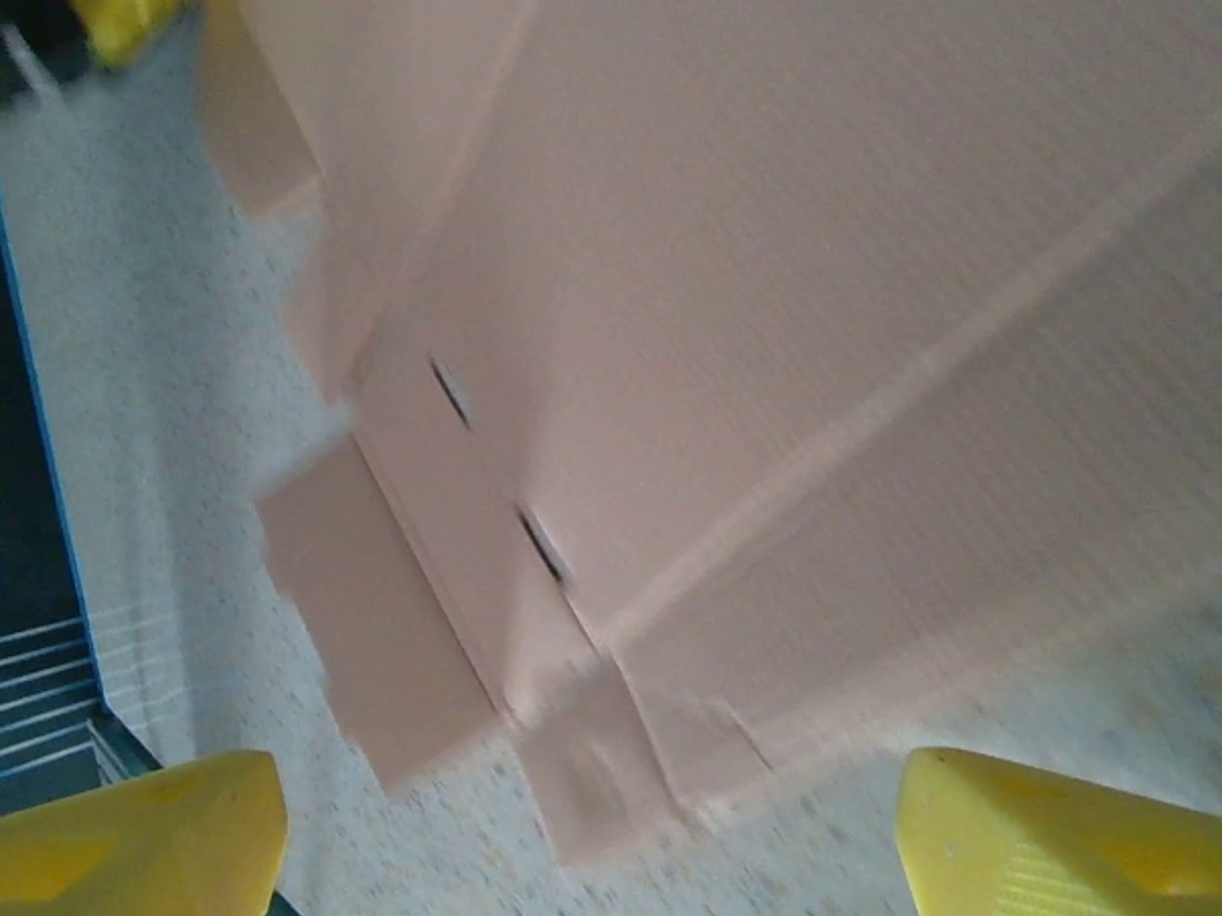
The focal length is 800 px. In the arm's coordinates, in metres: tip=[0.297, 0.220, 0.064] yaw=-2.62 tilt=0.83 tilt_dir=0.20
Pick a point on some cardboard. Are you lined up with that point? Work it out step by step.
Cardboard: pixel (813, 313)
Going straight down, the gripper lands at: (828, 652)
Error right in the image ≈ -0.004 m
Error up in the image ≈ 0.054 m
Image right, in the arm's axes = (cos(yaw), sin(yaw)) = (cos(-2.62), sin(-2.62)) = (-0.867, -0.498)
Image up, in the arm's axes = (-sin(yaw), cos(yaw)) = (0.498, -0.867)
Move = error right * image right + error up * image up = -0.004 * (-0.867, -0.498) + 0.054 * (0.498, -0.867) = (0.030, -0.045) m
New position = tip + move = (0.297, 0.220) + (0.030, -0.045) = (0.327, 0.175) m
Distance to move = sqrt(0.030^2 + (-0.045)^2) = 0.054 m
Lined up (within 0.02 m)? 0.054 >= 0.02, so no
